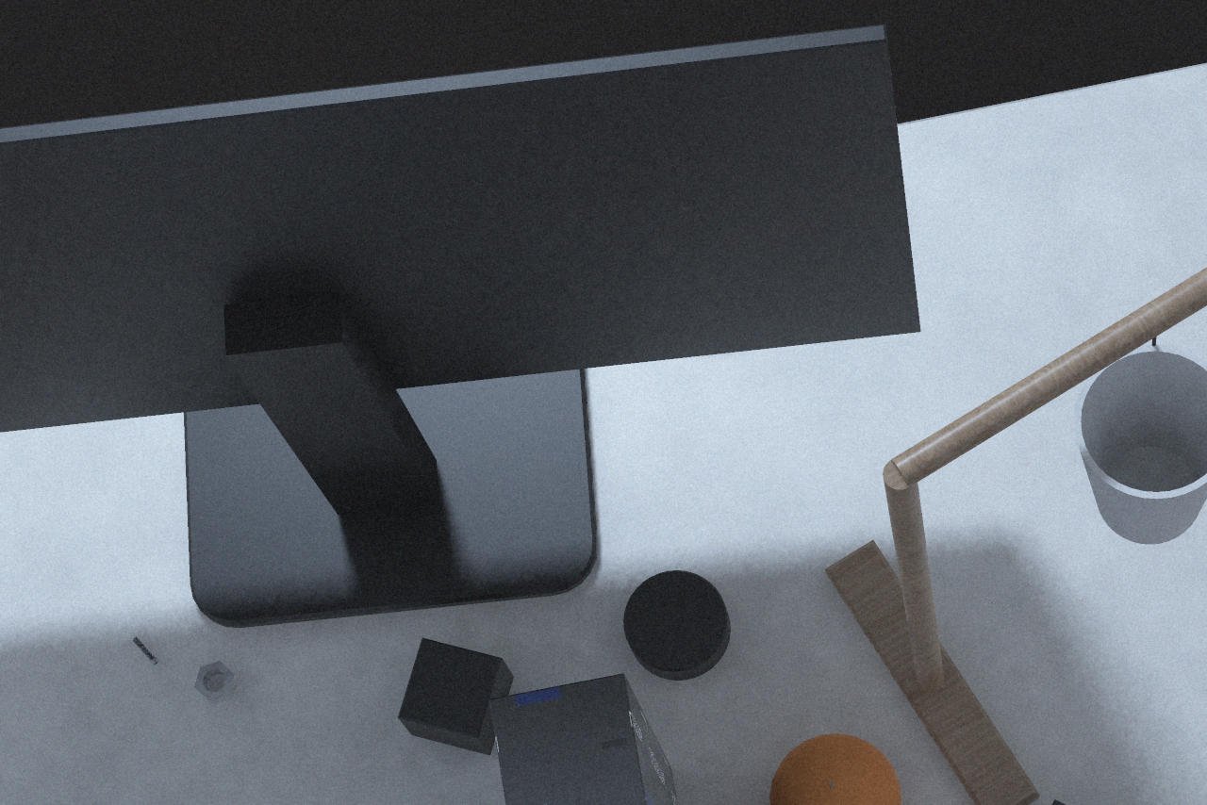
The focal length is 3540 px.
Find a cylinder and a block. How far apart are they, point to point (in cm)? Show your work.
Cylinder: at (677, 625), depth ≈ 184.2 cm
Block: at (454, 696), depth ≈ 182.2 cm
Gap in the image plane ≈ 12.1 cm
Depth gap = 184.2 - 182.2 = 2.0 cm
Distance = √(gap in the image plane² + depth gap²) = √(12.1² + 2.0²) = 12.3 cm
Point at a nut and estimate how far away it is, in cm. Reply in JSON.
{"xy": [206, 677], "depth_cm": 188.1}
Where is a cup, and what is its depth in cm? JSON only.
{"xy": [1146, 441], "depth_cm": 160.7}
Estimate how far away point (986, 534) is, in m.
1.859
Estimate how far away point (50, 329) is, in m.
1.667
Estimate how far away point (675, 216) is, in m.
1.587
